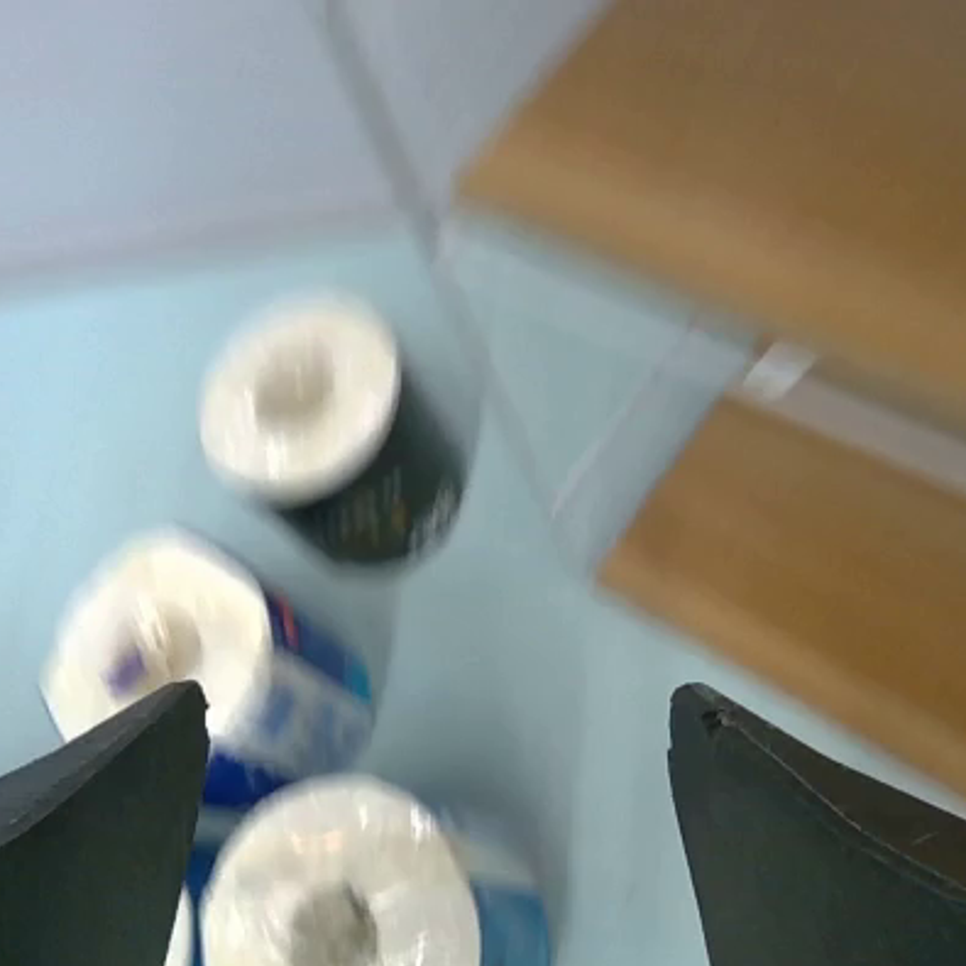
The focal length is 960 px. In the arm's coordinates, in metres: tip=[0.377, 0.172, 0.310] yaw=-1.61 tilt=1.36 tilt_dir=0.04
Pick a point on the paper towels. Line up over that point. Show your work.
Paper towels: pixel (343, 945)
Spot straight below the gripper: (680, 919)
Error right in the picture ~ -0.105 m
Error up in the picture ~ -0.014 m
Picture right, in the arm's axes = (cos(yaw), sin(yaw)) = (cos(-1.61), sin(-1.61)) = (-0.039, -0.999)
Picture up, in the arm's axes = (-sin(yaw), cos(yaw)) = (0.999, -0.039)
Move = error right * picture right + error up * picture up = -0.105 * (-0.039, -0.999) + (-0.014) * (0.999, -0.039) = (-0.010, 0.105) m
Target = tip + move = (0.377, 0.172) + (-0.010, 0.105) = (0.367, 0.277) m
Distance to move = sqrt((-0.010)**2 + 0.105**2) = 0.105 m
Lined up already (within 0.02 m)? 0.105 >= 0.02, so no
